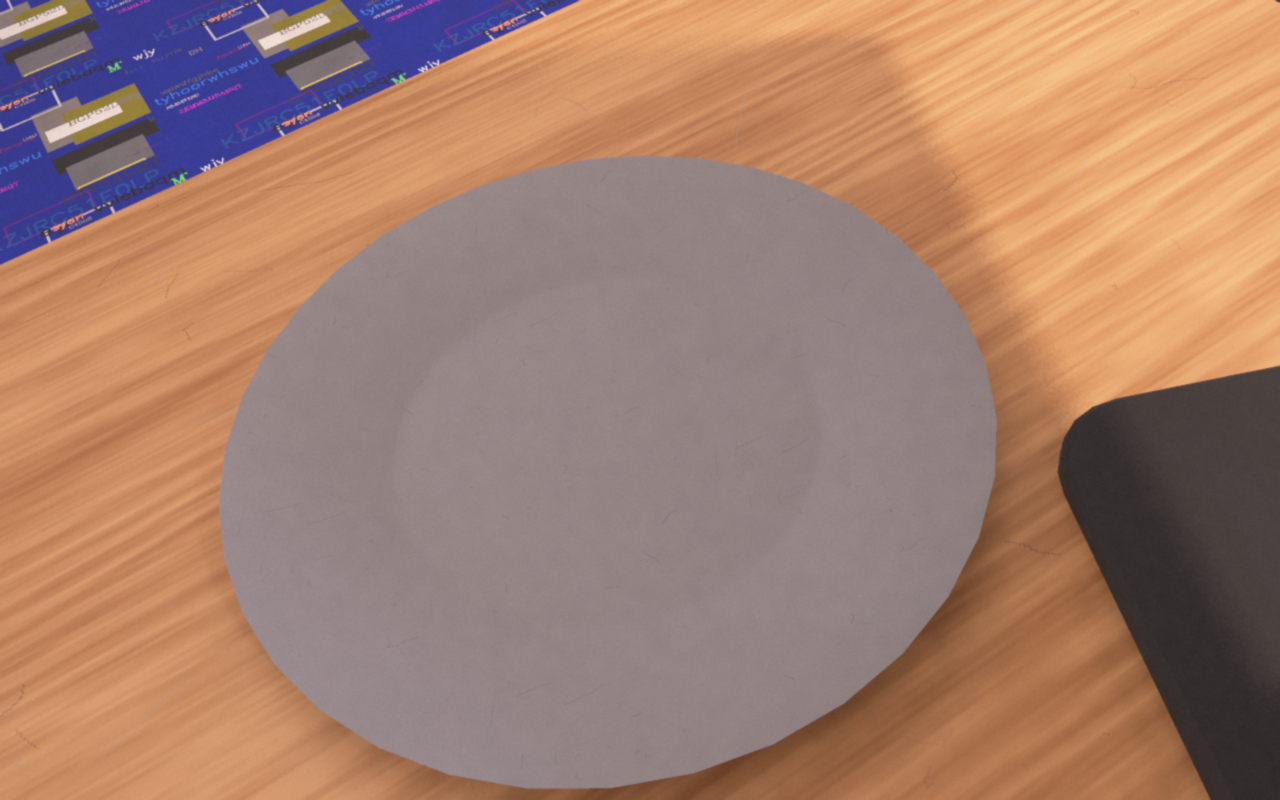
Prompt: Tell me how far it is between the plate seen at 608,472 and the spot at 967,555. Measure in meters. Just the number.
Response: 0.111

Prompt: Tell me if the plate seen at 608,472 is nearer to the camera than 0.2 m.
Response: No

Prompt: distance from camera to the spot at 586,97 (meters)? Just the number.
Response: 0.486

